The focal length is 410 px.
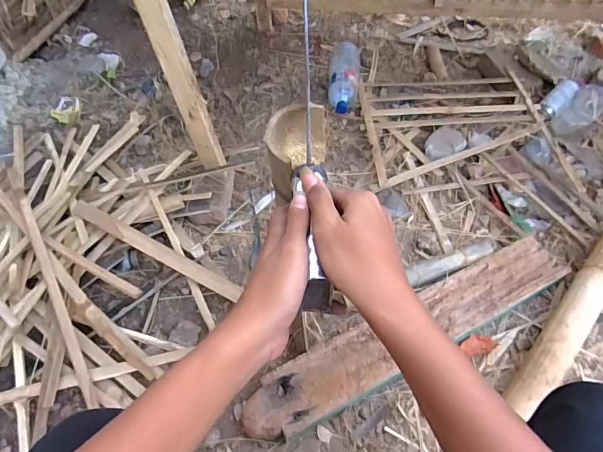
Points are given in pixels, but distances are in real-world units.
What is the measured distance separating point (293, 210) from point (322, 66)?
1.160 meters

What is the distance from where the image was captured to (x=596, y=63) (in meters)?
1.344

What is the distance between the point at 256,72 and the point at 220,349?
1.205 m

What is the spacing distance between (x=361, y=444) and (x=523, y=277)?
0.464 meters

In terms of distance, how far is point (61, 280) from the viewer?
0.759 m

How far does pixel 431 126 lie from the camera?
1177 mm

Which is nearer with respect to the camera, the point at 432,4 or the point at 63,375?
the point at 63,375

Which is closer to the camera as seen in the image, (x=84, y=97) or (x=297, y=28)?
(x=84, y=97)

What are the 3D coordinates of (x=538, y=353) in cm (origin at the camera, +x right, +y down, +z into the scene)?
(42.0, 22.6, 73.0)

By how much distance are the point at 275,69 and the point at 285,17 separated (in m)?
0.354

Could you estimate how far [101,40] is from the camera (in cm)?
140.7

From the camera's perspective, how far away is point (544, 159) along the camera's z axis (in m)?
1.083

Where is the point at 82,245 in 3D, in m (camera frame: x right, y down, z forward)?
(-0.423, 0.038, 0.798)

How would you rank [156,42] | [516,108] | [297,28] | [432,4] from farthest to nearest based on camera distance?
[297,28] → [432,4] → [516,108] → [156,42]

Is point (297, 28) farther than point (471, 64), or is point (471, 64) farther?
point (297, 28)

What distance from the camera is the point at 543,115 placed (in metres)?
1.143

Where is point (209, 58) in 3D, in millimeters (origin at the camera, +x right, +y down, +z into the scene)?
(-317, -577, 1417)

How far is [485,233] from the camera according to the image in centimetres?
94.1

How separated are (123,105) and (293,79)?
52.2 centimetres

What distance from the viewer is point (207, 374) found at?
0.914 ft

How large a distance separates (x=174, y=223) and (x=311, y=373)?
455 mm

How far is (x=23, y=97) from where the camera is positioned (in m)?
1.192

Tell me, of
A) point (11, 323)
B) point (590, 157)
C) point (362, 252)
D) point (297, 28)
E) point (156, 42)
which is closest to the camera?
point (362, 252)
